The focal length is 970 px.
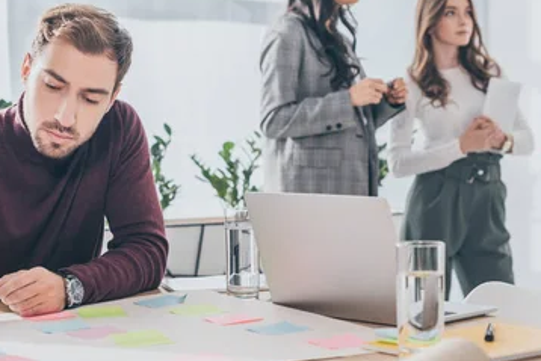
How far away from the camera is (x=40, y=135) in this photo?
1.83m

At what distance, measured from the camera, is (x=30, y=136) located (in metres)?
1.87

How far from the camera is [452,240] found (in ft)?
10.2

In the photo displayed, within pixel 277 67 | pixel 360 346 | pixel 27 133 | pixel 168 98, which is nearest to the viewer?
pixel 360 346

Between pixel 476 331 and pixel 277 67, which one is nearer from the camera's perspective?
pixel 476 331

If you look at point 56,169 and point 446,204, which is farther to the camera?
point 446,204

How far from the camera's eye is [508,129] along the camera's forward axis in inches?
122

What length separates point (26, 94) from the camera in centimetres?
185

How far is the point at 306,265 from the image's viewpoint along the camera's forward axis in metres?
1.55

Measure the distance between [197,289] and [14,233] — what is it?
364 millimetres

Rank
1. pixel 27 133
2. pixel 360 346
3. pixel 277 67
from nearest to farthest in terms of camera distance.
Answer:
1. pixel 360 346
2. pixel 27 133
3. pixel 277 67

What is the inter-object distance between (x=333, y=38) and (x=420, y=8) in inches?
19.0

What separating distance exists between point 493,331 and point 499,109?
72.7 inches

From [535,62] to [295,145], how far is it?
1696mm

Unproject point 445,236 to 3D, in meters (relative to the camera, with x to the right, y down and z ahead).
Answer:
(0.56, 0.18, 3.09)

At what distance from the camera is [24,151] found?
73.6 inches

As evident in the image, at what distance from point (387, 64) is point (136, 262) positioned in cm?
280

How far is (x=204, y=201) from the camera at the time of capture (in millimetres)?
3898

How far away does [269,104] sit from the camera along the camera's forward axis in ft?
9.42

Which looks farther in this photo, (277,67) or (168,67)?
(168,67)

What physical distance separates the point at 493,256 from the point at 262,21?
149 centimetres

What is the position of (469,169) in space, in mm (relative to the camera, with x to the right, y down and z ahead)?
(637, -34, 3096)

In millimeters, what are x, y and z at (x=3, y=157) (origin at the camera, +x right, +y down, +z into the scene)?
(-503, -43, 1850)
